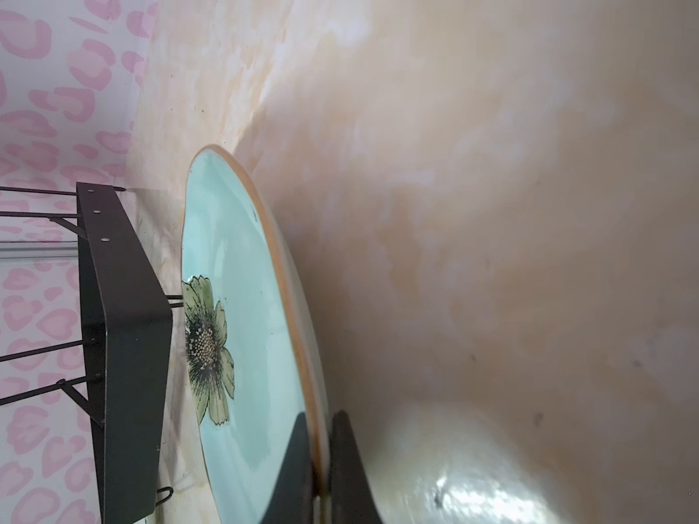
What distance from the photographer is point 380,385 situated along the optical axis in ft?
0.397

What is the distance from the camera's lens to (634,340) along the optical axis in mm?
73

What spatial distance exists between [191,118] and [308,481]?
284 mm

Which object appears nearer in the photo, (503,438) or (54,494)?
(503,438)

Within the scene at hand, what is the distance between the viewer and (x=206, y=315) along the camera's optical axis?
19.5 centimetres

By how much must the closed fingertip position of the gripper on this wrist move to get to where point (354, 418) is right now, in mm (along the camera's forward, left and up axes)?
(38, -13, -14)

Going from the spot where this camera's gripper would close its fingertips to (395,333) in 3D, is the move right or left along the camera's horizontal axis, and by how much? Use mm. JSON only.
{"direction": "right", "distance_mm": 28}

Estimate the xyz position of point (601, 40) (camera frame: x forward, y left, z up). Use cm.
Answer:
(7.4, -5.7, 4.7)

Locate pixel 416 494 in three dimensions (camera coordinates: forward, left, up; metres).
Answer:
(0.112, -0.024, -0.081)

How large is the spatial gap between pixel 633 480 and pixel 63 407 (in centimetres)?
93.6

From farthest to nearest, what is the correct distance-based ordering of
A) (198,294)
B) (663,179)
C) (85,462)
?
1. (85,462)
2. (198,294)
3. (663,179)

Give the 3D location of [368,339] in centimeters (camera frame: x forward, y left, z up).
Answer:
(12.4, -0.7, -3.1)

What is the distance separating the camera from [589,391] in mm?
78

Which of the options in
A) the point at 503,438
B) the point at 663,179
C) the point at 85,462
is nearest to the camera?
the point at 663,179

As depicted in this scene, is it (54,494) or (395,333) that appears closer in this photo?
(395,333)

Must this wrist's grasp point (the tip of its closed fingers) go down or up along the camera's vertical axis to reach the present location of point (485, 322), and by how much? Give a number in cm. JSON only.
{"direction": "up", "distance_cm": 3.4}

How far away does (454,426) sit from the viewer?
101mm

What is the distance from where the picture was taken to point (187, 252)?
202 millimetres

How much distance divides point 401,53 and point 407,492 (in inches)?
6.02

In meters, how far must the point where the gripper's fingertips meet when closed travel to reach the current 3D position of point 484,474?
0.054

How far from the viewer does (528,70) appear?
0.083 metres

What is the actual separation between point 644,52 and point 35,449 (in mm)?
975

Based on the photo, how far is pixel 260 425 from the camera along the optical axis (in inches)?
5.77

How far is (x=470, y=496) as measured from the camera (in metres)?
0.099

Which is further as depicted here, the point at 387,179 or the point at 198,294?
the point at 198,294

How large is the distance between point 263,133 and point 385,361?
13.8 cm

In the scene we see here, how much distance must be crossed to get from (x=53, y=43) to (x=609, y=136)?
1.806 ft
